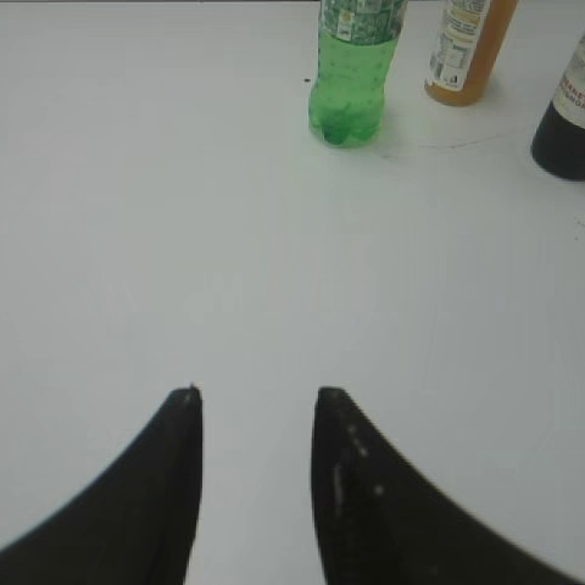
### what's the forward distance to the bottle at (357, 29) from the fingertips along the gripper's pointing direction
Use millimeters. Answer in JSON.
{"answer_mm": 312}

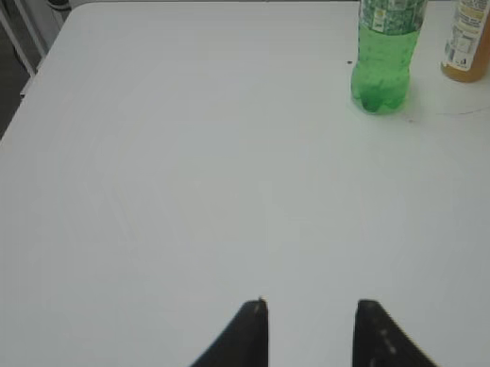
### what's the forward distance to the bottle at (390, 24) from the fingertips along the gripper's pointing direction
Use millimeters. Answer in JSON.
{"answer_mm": 312}

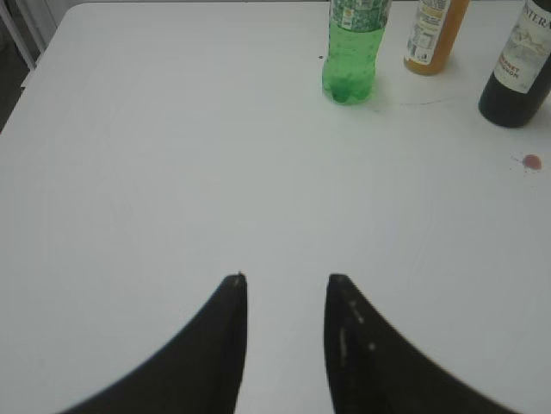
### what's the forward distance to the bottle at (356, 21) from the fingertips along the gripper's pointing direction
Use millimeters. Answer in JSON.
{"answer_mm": 313}

